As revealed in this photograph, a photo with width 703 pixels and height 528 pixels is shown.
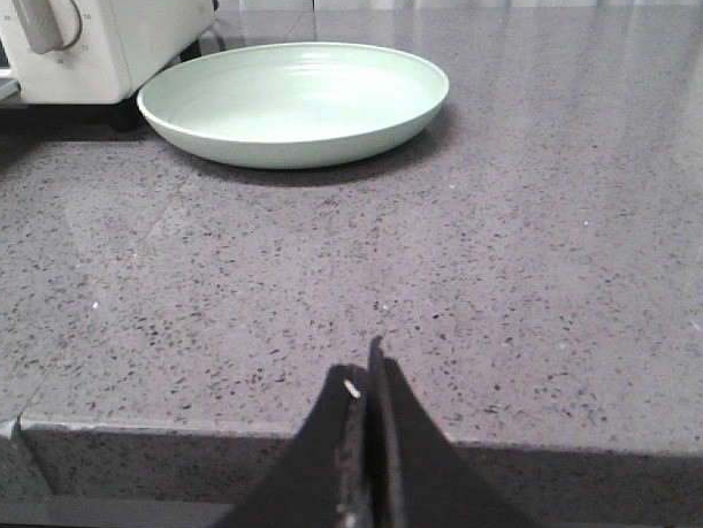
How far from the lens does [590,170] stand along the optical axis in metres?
0.312

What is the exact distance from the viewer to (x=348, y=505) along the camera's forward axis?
0.069 m

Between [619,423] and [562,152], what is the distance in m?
0.201

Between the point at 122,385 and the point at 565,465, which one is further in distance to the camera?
the point at 122,385

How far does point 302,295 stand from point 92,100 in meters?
0.209

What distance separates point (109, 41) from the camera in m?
0.322

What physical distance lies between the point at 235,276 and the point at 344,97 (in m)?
0.215

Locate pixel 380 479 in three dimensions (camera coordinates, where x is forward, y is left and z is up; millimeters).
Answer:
(88, -4, -33)

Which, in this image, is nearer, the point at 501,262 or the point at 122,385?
the point at 122,385

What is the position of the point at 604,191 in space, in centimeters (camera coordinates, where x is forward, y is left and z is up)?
(29.3, -13.0, 3.7)

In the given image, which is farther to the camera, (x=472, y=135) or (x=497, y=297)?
(x=472, y=135)

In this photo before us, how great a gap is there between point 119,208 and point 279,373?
0.151 metres

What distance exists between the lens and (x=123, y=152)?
1.142ft

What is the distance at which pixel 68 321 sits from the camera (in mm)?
219

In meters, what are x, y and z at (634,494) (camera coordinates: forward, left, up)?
(0.173, -0.085, -0.069)

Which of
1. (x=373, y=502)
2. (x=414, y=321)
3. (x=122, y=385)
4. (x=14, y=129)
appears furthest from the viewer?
(x=14, y=129)

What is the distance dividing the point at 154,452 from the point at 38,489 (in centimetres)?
4.5

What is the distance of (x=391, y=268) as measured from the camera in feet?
0.791

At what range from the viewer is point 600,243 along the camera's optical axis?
0.252m

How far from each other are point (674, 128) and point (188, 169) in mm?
301

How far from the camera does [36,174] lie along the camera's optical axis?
0.327 meters

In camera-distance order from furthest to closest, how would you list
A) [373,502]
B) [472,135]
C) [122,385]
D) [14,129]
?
[14,129]
[472,135]
[122,385]
[373,502]

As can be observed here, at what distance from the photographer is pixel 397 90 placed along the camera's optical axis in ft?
1.318
